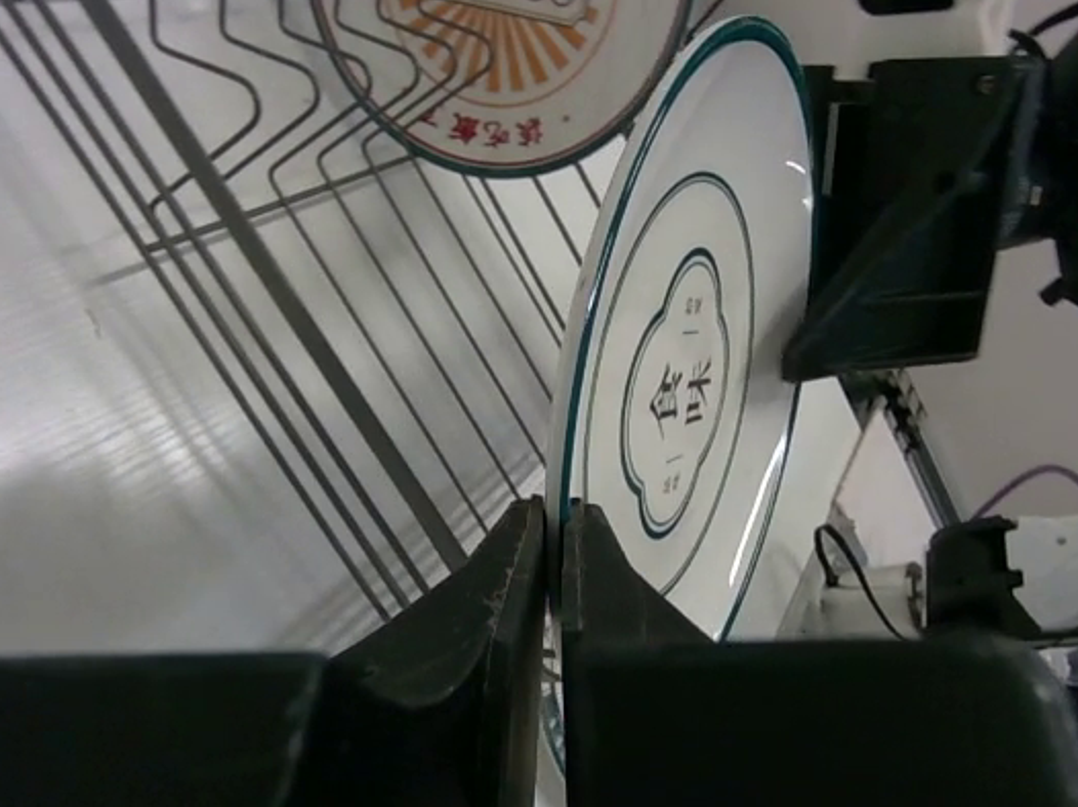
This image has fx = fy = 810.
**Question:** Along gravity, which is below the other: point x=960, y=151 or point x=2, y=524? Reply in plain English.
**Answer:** Point x=2, y=524 is lower.

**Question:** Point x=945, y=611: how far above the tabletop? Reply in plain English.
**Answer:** Its height is 109 millimeters.

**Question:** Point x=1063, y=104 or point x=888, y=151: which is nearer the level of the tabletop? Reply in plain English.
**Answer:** It's point x=888, y=151.

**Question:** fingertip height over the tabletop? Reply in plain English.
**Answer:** I'd estimate 211 millimeters.

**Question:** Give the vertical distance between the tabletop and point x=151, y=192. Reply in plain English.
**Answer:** It's 0 millimeters up.

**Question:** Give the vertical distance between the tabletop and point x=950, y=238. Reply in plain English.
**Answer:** It's 252 millimeters up.

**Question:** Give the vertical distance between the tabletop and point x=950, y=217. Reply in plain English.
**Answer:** It's 255 millimeters up.

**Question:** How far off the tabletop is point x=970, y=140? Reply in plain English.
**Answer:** Its height is 270 millimeters.

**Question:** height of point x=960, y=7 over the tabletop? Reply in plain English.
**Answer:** Its height is 277 millimeters.

